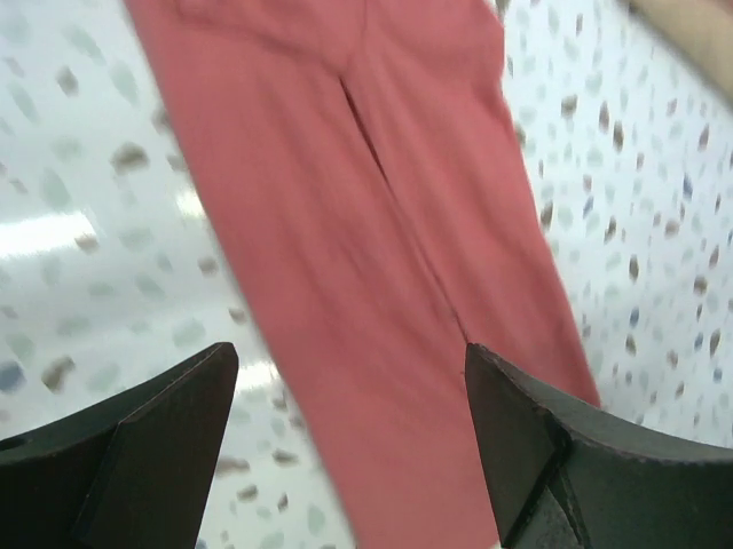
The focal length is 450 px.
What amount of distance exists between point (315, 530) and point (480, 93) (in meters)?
0.336

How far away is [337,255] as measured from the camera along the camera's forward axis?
29.9 centimetres

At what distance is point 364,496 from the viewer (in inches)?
12.60

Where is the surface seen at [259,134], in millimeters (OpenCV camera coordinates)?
(-71, -89, 274)

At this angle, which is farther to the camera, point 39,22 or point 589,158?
point 589,158

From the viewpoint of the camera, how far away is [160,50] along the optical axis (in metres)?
0.250

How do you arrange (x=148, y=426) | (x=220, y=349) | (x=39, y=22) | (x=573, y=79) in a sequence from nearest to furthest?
(x=148, y=426)
(x=220, y=349)
(x=39, y=22)
(x=573, y=79)

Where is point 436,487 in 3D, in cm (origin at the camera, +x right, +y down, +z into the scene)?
(4.9, 16.2, 34.3)

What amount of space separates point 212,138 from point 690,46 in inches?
16.59

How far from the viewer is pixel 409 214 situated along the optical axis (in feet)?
1.038

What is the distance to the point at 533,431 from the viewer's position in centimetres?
8.8

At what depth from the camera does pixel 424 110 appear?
315 millimetres

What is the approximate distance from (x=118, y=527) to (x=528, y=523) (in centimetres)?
7.8

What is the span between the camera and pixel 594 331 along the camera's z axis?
1.292 ft

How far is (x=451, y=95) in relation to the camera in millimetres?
322

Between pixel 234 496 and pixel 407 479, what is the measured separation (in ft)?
0.408

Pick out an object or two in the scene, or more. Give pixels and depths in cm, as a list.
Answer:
- rose cloth (344, 206): 29.8 cm

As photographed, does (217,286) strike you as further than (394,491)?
No
